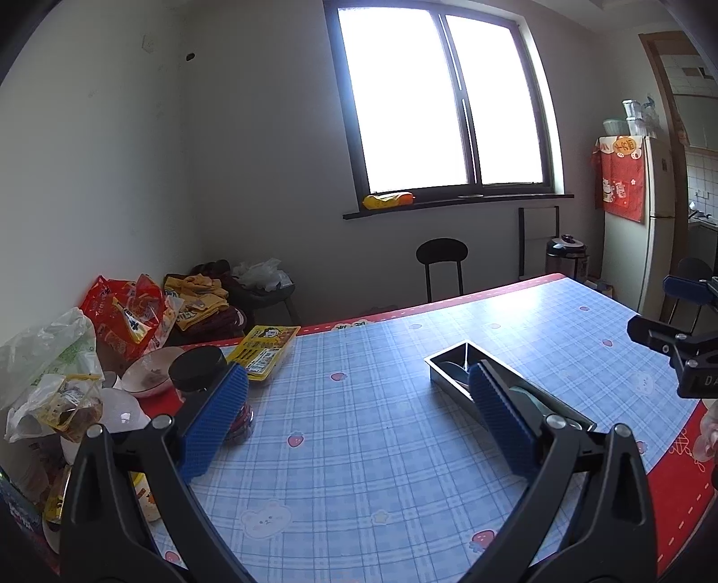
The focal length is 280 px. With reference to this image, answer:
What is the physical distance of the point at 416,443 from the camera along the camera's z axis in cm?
32.5

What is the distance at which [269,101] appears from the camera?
1.09m

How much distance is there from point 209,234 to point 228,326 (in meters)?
0.66

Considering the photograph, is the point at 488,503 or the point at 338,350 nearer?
the point at 488,503

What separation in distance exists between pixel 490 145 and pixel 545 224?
61.2cm

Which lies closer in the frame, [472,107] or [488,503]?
[488,503]

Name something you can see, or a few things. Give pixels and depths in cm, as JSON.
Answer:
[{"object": "tray", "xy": [449, 359], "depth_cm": 45.3}]

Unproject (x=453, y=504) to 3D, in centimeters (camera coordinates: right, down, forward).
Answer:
(10.6, 24.2, 22.5)

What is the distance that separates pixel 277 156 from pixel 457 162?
1.00 meters

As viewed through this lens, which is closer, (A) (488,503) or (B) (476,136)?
(A) (488,503)

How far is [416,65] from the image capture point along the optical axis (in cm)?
119.1

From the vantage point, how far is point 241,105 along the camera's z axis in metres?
1.07

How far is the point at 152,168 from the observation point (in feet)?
2.71

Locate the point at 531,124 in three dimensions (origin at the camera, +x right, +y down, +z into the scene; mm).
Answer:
(1188, -1121, 1376)

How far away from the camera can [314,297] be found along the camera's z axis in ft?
4.63

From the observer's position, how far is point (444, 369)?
1.426ft

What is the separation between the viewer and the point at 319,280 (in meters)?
1.39

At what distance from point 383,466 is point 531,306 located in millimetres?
533
